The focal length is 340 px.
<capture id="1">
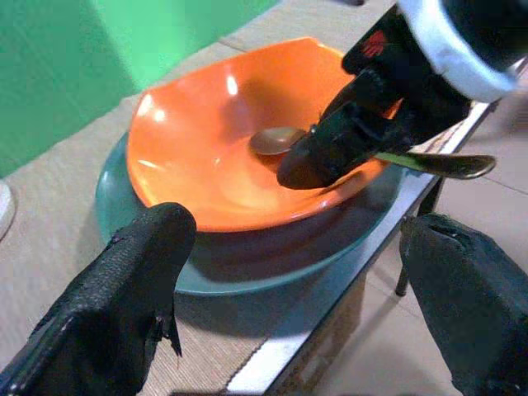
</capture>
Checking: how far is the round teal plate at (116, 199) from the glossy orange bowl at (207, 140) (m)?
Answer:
It's about 0.086 m.
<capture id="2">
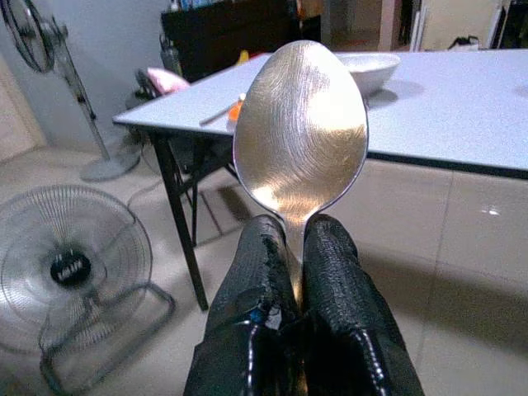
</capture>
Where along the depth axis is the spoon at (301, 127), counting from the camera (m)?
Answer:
Approximately 0.114 m.
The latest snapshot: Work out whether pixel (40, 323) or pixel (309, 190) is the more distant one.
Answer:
Pixel (40, 323), I'd say.
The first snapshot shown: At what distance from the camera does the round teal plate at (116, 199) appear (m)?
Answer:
Approximately 0.253 m.
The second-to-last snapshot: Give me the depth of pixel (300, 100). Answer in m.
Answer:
0.282 m, roughly.
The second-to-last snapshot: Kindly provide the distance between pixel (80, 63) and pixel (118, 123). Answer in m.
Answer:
About 0.072 m apart.
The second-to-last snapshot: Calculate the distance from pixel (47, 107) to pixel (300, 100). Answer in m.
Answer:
approx 0.271 m
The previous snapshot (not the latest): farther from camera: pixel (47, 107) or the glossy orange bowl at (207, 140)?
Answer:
I'd go with pixel (47, 107).
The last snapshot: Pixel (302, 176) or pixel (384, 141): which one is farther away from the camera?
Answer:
Pixel (384, 141) is further away.
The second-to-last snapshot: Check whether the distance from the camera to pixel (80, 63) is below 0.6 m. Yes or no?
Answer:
Yes.
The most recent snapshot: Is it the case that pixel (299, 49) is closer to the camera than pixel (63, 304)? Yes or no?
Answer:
Yes.
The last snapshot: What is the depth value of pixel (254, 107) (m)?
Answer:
About 0.121 m.
